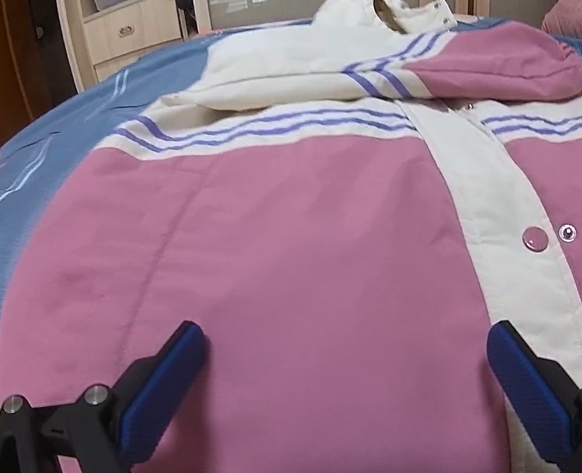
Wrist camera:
Q1. The hood seen at (372, 3) to the jacket seen at (322, 227), how far?
[A] 181.0 centimeters
[B] 94.6 centimeters
[C] 49.5 centimeters
A1. C

Q2. Give me the range from the camera to the jacket seen at (322, 227).
[A] 14.9 centimeters
[B] 65.1 centimeters
[C] 7.2 centimeters
[D] 31.2 centimeters
A2. A

Q3. If I'm looking through this camera, how far away is the hood seen at (372, 3)?
[A] 45.6 centimeters
[B] 74.4 centimeters
[C] 198.5 centimeters
[D] 121.5 centimeters
A3. A

Q4. Camera-to-pixel (543, 348) range?
[A] 11.6 centimeters
[B] 7.6 centimeters
[C] 5.0 centimeters
A4. A

